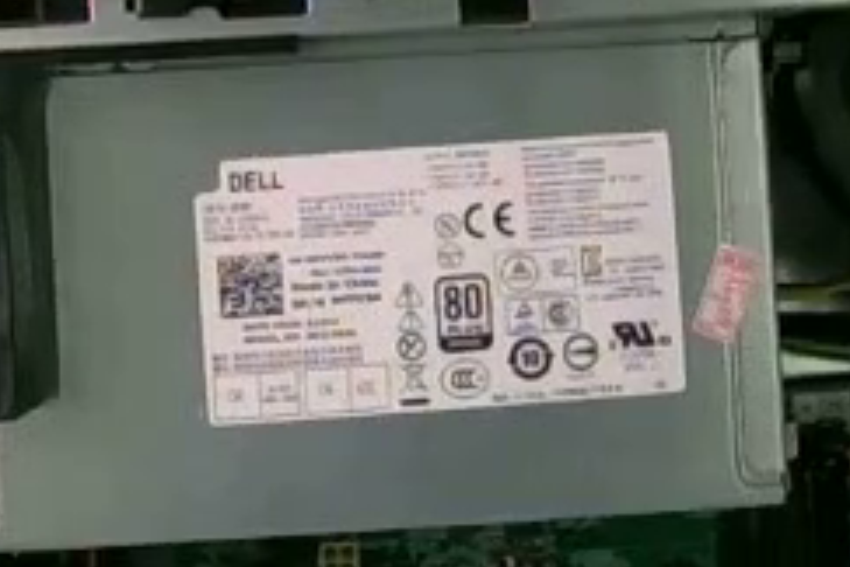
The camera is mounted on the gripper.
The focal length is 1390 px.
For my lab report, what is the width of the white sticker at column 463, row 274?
4.2 cm
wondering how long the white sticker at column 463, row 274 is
7.7 cm
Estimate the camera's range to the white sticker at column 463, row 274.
22.3 cm
